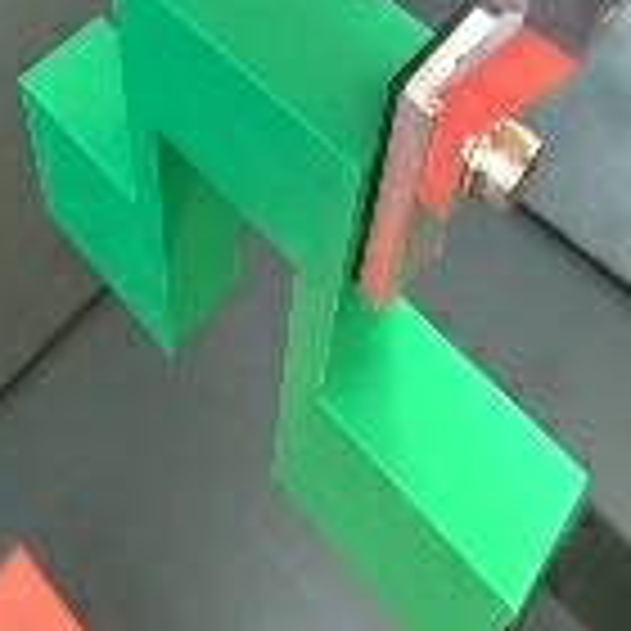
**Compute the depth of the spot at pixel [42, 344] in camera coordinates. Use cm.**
Roughly 40.4 cm.

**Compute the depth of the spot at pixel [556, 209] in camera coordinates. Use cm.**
Roughly 50.3 cm.

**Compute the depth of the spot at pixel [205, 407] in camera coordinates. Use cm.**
Roughly 41.0 cm.

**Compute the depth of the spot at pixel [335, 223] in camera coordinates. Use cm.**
Roughly 13.5 cm.

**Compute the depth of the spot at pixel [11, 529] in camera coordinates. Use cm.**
Roughly 36.2 cm.

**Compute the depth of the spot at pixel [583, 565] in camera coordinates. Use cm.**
Roughly 37.9 cm.

